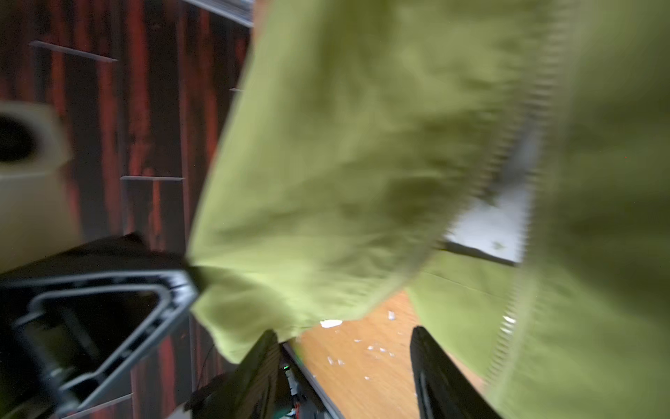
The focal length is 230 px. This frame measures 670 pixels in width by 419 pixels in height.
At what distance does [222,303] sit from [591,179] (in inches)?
6.81

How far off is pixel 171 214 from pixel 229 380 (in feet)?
2.040

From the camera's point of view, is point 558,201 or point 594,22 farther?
point 558,201

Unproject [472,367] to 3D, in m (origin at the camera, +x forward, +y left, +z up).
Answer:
(0.154, -0.086, -0.099)

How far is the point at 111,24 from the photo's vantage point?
494 mm

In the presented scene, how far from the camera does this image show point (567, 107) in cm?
10.1

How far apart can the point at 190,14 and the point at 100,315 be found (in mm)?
721

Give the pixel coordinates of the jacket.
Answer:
(344,145)

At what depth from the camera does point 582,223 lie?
106mm

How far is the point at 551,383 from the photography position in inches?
4.71

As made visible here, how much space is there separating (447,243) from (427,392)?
106mm

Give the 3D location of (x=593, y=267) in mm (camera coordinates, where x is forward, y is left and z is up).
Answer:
(106, -115, -26)

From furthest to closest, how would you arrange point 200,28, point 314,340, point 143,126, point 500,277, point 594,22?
1. point 200,28
2. point 143,126
3. point 314,340
4. point 500,277
5. point 594,22

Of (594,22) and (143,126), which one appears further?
(143,126)

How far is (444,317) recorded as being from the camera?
16.1cm

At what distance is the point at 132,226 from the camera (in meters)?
0.521

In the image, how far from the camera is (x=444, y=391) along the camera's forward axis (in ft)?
0.203

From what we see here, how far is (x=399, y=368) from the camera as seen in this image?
0.711ft
